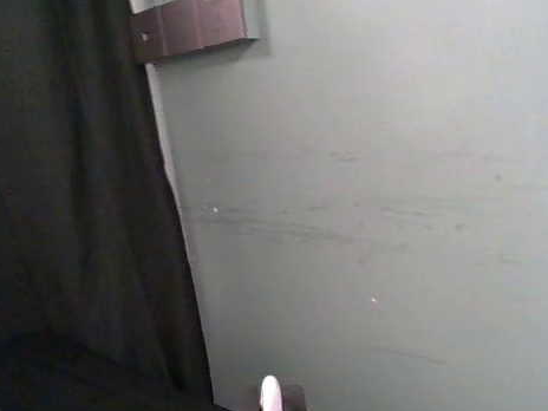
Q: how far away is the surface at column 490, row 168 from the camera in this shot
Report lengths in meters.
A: 0.636 meters
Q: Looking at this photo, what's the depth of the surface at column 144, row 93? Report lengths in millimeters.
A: 904 millimeters
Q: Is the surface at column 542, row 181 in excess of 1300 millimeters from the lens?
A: nope
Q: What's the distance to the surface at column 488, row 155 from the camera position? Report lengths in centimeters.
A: 63.3 centimeters
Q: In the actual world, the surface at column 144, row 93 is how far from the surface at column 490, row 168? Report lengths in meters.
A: 0.625 meters
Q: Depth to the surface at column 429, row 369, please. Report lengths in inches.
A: 30.1 inches
